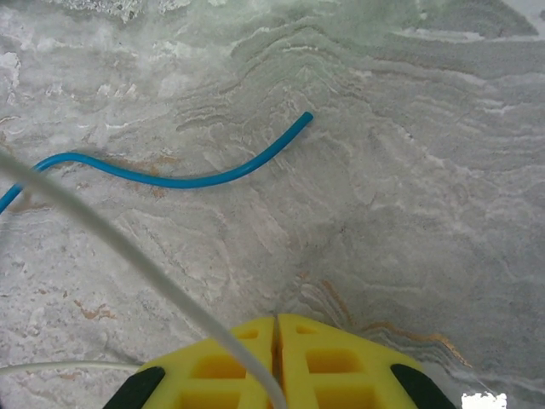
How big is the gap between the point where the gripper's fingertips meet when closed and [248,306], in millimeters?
11

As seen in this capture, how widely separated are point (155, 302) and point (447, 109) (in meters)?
0.105

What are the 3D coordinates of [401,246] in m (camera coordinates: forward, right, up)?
(0.092, 0.035, -0.012)

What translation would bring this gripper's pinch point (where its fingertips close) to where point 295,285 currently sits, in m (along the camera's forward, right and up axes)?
(0.003, 0.005, 0.012)

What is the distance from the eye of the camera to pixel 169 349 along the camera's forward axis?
101mm

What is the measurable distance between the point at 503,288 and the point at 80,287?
0.127 meters

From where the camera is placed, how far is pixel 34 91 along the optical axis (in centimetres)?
12.9

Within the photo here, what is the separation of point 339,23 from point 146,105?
0.231ft

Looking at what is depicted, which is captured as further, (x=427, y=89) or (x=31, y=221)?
(x=31, y=221)

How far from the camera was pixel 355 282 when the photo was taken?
0.093 m

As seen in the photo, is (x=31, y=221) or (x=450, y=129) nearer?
(x=450, y=129)

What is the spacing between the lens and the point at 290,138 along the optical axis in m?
0.103

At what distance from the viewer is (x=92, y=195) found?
0.115 metres

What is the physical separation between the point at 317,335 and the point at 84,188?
0.307 feet

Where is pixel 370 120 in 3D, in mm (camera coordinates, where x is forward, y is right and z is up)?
(99, 29, 25)

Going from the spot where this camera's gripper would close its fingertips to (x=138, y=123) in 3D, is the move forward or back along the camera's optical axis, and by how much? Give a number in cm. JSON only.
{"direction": "forward", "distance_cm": 2.3}

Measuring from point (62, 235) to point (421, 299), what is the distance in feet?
0.386

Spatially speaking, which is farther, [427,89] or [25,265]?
[25,265]

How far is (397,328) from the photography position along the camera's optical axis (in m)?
0.089

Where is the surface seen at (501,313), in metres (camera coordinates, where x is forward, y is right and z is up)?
(0.084, 0.058, -0.028)

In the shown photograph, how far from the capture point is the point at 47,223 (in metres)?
0.118

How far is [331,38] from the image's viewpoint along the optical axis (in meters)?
0.106

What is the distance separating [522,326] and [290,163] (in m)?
0.075

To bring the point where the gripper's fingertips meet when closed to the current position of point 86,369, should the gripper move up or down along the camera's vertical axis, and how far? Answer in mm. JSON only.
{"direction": "down", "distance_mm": 18}

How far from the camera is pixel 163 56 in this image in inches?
4.65
